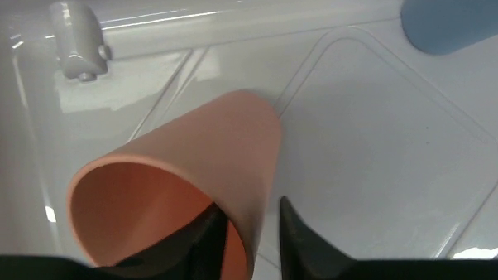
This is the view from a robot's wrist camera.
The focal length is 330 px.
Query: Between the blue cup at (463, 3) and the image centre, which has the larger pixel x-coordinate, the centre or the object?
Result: the object
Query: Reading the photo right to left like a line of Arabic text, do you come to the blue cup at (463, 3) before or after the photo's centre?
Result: before
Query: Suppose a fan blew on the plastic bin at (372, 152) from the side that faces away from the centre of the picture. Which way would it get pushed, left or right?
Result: left
